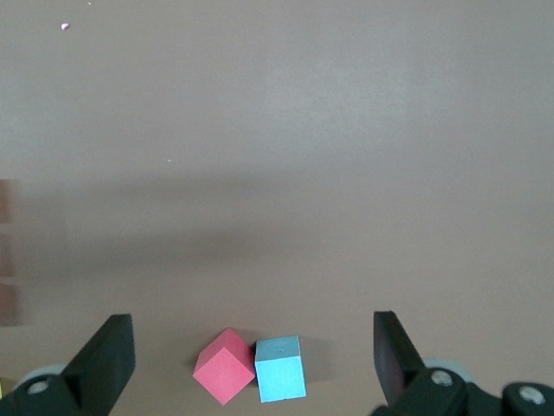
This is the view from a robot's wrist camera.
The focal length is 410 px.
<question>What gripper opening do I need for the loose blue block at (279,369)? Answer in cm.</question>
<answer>It's about 6.2 cm across.</answer>
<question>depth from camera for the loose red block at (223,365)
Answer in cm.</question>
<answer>The depth is 54.1 cm.</answer>
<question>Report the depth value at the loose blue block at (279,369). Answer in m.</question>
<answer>Around 0.546 m.</answer>
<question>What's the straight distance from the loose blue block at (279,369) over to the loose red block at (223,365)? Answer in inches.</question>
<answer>I'd say 3.0 in.</answer>
